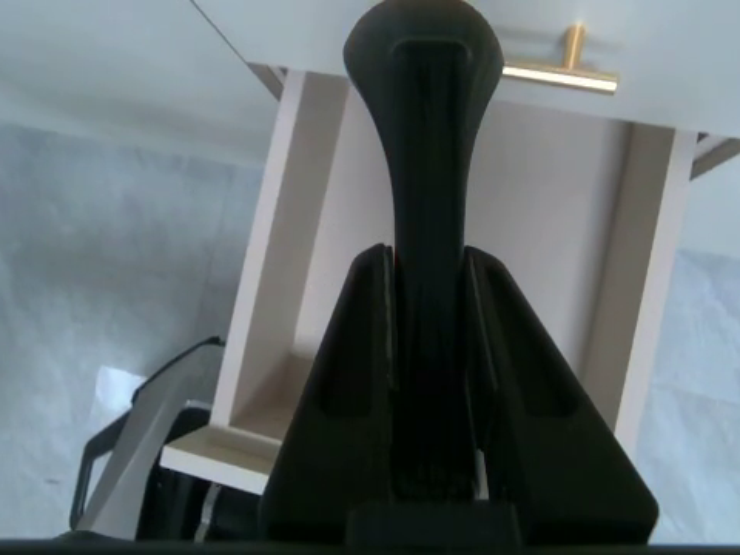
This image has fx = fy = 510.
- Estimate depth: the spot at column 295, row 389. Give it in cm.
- 56.6 centimetres
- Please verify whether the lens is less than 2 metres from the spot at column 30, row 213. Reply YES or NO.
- YES
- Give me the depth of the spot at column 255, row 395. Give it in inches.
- 19.5 inches
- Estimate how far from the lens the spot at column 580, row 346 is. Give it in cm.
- 55.0 centimetres
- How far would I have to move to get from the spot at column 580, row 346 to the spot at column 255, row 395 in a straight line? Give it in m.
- 0.355 metres
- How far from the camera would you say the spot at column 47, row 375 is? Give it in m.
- 1.087 metres
